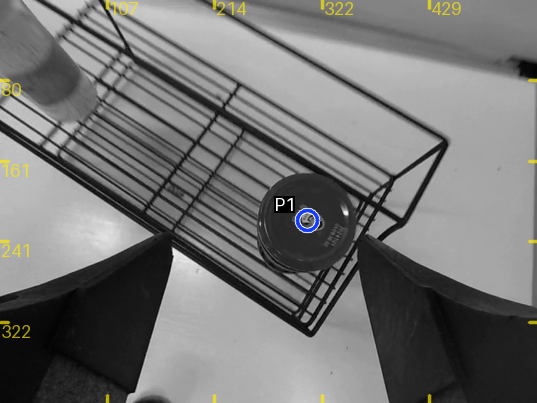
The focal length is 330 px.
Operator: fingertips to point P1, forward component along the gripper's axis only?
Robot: Approx. 0.048m.
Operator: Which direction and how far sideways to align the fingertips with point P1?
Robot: From here, 0.026m to the right.
